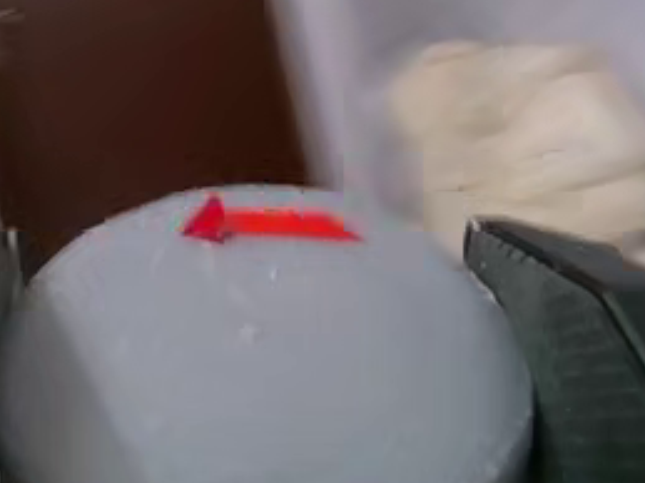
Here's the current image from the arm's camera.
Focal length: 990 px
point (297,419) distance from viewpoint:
3.2 inches
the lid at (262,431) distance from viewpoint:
3.1 inches
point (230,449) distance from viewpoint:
3.1 inches
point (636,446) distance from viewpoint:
2.9 inches
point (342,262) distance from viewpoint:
3.8 inches
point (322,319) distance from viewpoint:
3.5 inches
